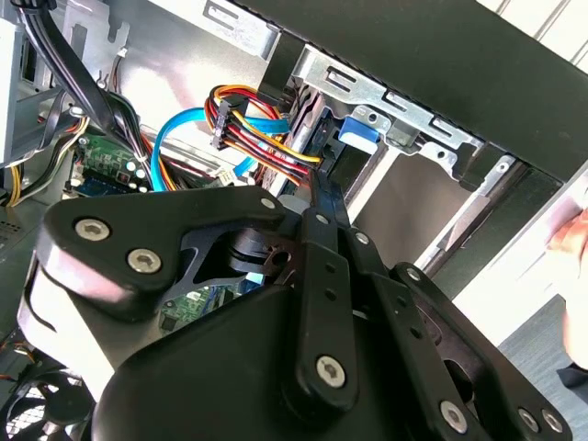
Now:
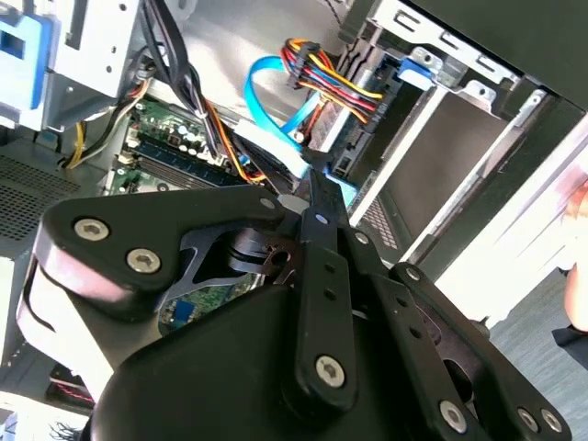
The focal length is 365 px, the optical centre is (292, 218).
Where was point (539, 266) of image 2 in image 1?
[528, 302]
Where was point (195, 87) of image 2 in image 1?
[130, 128]
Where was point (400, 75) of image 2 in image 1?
[340, 137]
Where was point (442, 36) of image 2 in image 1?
[385, 96]
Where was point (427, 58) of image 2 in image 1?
[372, 117]
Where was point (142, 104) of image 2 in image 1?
[86, 138]
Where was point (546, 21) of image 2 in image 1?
[509, 82]
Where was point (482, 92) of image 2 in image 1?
[441, 154]
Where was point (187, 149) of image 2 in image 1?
[138, 186]
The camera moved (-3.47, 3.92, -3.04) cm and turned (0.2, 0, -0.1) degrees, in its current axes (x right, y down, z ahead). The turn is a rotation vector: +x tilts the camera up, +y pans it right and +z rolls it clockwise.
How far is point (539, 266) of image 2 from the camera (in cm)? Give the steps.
In image 1: (528, 302)
Lens distortion: small
With the camera's turn undone = (528, 302) rotated by (-0.2, 0, 0.1) degrees = (528, 304)
Disparity in y = 304 − 266 = 38 px
Pixels from centre = 304 − 218 = 86 px
Depth = (focal length × move down − pixels from centre × move ahead) ÷ disparity = (365 × 3.92 − 86 × (-3.04)) ÷ 38 = (1430.8 − (-261.44)) ÷ 38 = 1692.24 ÷ 38 = 44.5 cm
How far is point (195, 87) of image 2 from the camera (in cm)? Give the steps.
In image 1: (130, 128)
Lens distortion: small
With the camera's turn undone = (130, 128) rotated by (-0.2, 0, 0.1) degrees = (130, 129)
Disparity in x = 130 − 195 = -65 px
Pixels from centre = 130 − 292 = -162 px
Depth = (focal length × move right − pixels from centre × move ahead) ÷ disparity = (365 × (-3.47) − (-162) × (-3.04)) ÷ (-65) = (-1266.55 − 492.48) ÷ (-65) = -1759.03 ÷ (-65) = 27.1 cm
